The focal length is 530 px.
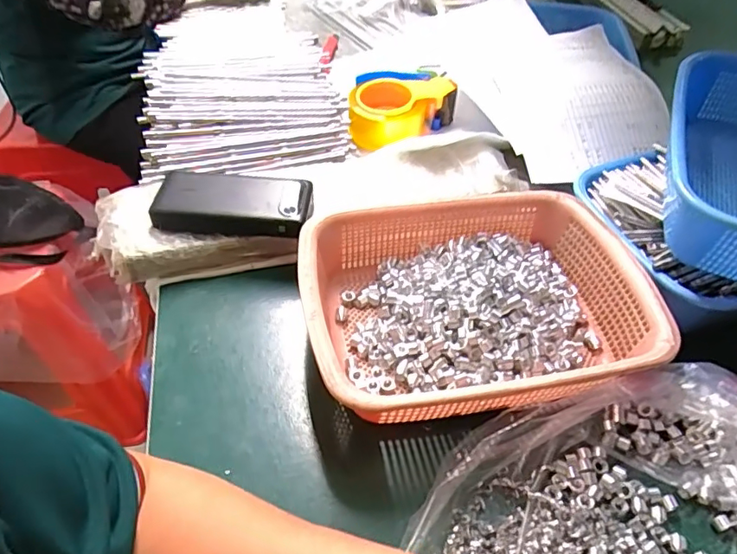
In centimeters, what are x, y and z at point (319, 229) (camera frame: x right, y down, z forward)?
(-4.6, -4.4, 49.5)

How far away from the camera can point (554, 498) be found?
0.391m

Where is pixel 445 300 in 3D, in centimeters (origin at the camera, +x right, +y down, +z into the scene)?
(6.8, 2.1, 46.7)

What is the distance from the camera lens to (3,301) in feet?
2.709

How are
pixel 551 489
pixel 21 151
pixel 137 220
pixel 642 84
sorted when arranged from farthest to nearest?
1. pixel 21 151
2. pixel 642 84
3. pixel 137 220
4. pixel 551 489

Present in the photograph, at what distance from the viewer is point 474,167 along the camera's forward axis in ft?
2.038

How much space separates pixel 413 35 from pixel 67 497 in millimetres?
810

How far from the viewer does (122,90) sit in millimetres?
1007

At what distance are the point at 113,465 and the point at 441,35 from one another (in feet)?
2.459

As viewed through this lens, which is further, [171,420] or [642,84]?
[642,84]

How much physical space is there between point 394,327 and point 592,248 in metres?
0.211

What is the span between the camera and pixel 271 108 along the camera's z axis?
2.119 feet

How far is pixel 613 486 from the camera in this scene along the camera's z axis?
39.9cm

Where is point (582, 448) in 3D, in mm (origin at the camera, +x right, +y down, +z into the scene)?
(170, 136, 418)

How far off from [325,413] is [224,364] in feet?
0.330

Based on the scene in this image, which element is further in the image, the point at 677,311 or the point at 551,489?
the point at 677,311

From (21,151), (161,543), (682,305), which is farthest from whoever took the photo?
(21,151)

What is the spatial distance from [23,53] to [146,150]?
574 millimetres

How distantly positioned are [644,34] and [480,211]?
2.036 feet

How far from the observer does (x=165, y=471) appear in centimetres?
33.7

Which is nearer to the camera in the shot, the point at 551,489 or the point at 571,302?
the point at 551,489

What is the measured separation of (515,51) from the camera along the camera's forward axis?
736mm

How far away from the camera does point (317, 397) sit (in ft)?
1.480
